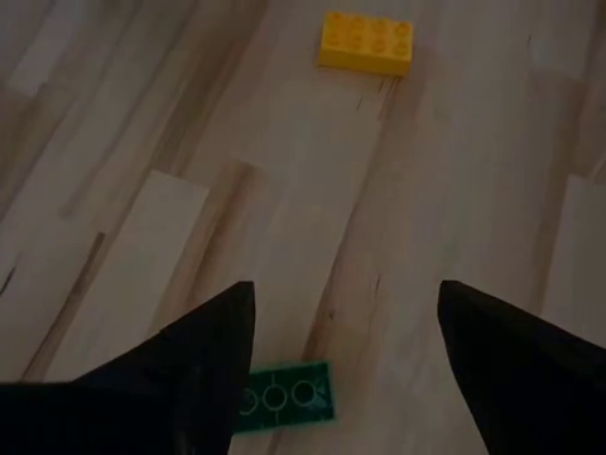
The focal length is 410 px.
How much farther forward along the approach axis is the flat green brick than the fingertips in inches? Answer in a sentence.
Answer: Along the gripper's pointing direction, the flat green brick lies ahead of the fingertips by 3.2 in.
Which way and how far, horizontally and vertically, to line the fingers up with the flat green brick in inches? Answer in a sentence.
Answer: Pointing the fingers straight at the flat green brick calls for a shift of 1.1 in left and 4.0 in down.
